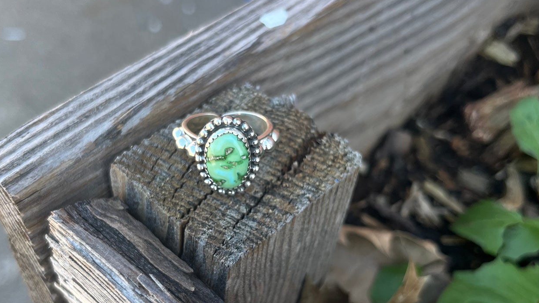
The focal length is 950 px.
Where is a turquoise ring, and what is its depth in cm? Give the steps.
Location: (227, 147)
Opposite edges: (175, 143), (270, 149)
Apparent size = sqrt((270 - 175)^2 + (149 - 143)^2) = 95 px
True size ≈ 2.3 cm
Depth = focal length * true size / apparent size = 950 * 2.3 / 95 = 23.0 cm
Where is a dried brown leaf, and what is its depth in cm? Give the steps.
Location: (376, 256)
Opposite edges: (331, 269), (437, 247)
Apparent size = sqrt((437 - 331)^2 + (269 - 247)^2) = 108 px
True size ≈ 3.6 cm
Depth = focal length * true size / apparent size = 950 * 3.6 / 108 = 31.7 cm
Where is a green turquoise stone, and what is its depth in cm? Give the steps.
Location: (227, 160)
Opposite edges: (226, 131), (228, 188)
Apparent size = sqrt((228 - 226)^2 + (188 - 131)^2) = 57 px
True size ≈ 1.4 cm
Depth = focal length * true size / apparent size = 950 * 1.4 / 57 = 23.3 cm
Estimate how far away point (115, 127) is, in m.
0.237
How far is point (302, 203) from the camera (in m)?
0.230
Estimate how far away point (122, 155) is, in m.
0.239
